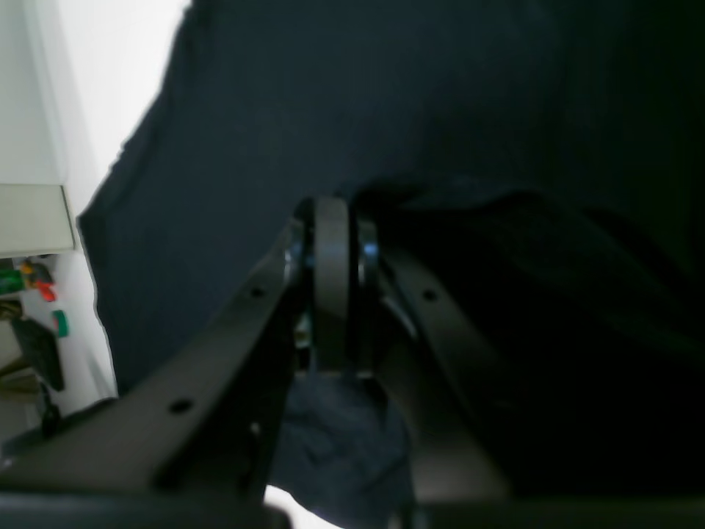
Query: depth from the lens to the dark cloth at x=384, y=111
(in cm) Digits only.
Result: 19.9
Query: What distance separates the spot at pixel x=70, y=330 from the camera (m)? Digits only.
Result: 0.722
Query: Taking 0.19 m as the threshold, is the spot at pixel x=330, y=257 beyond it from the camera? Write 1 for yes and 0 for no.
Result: 0
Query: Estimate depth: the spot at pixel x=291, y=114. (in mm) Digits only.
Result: 245
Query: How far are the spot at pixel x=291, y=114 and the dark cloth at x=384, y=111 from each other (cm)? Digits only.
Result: 7.1
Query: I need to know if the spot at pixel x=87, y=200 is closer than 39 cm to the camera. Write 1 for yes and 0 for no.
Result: 0
